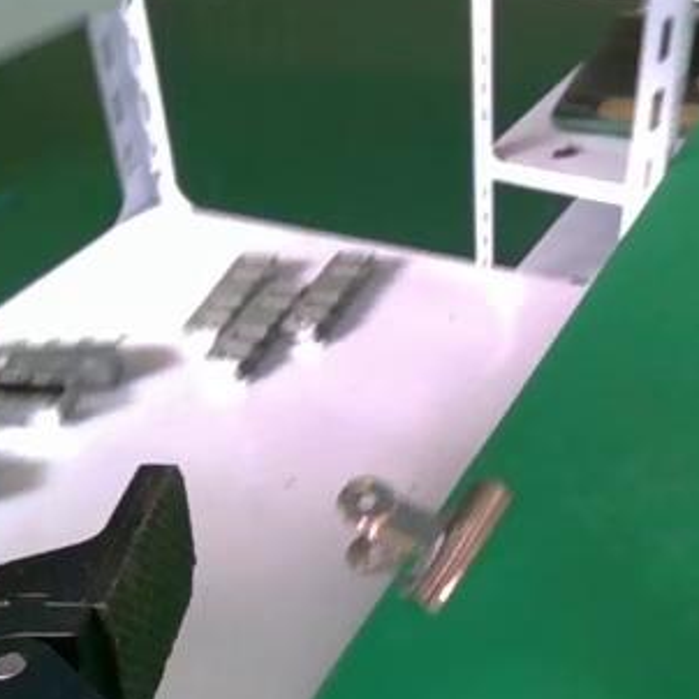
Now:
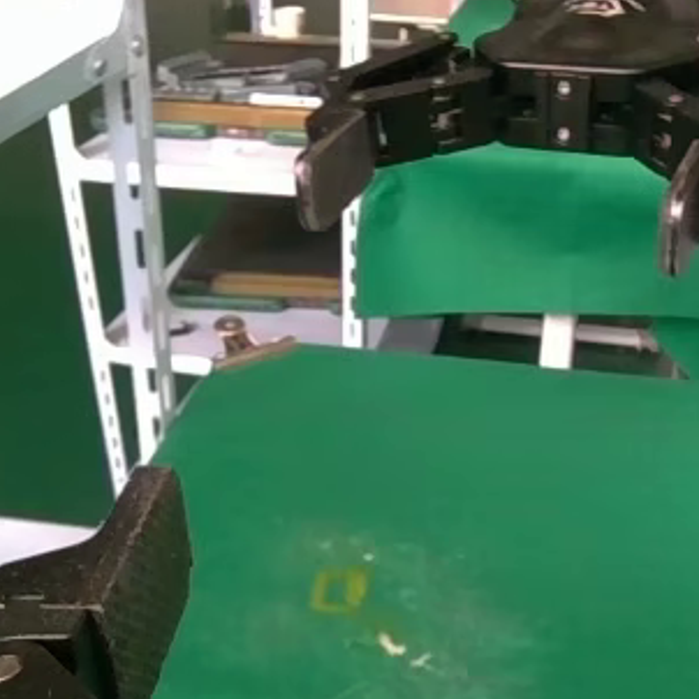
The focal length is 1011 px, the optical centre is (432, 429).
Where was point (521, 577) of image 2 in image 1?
out of view
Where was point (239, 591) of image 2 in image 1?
out of view
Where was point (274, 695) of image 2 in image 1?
out of view
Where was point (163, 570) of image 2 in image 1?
on the gripper
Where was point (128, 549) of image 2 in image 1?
on the gripper
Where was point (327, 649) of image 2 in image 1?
out of view
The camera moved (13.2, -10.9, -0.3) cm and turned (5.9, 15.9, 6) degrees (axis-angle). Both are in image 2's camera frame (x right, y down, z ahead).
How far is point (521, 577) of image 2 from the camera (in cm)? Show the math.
Match in image 1: out of view, so can't triangulate
Depth by eye ≈ 59.3 cm
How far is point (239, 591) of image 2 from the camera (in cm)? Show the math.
Match in image 1: out of view, so can't triangulate
Depth by eye ≈ 57.0 cm
